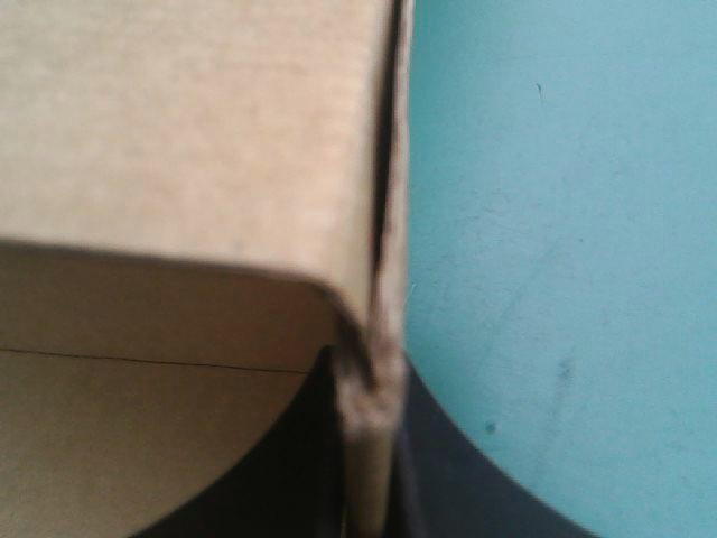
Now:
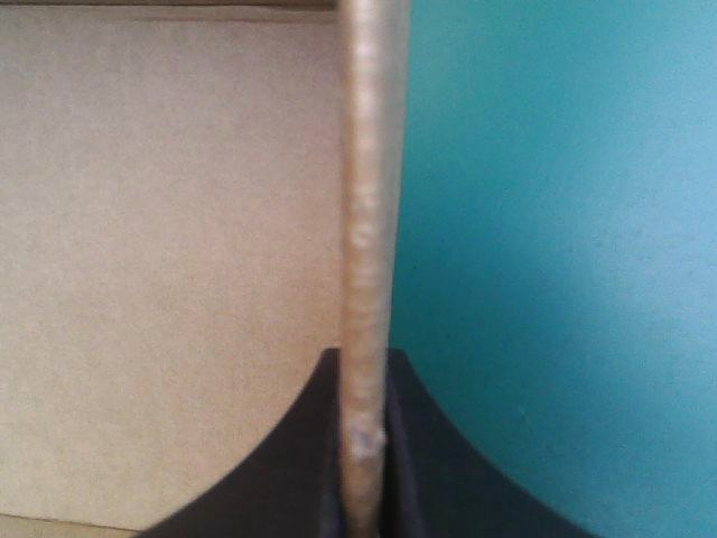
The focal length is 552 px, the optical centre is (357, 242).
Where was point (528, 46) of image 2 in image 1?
out of view
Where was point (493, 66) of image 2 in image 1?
out of view
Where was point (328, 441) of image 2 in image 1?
on the gripper
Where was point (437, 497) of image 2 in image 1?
on the gripper
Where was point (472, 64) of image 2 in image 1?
out of view
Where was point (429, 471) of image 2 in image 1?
on the gripper
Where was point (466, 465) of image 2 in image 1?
on the gripper
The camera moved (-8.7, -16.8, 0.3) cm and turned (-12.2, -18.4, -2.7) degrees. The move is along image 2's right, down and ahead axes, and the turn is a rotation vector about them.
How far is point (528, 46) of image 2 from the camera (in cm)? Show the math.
In image 1: out of view, so can't triangulate
Estimated depth ≈ 33.0 cm
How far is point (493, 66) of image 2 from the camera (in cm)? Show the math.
In image 1: out of view, so can't triangulate
Estimated depth ≈ 33.8 cm
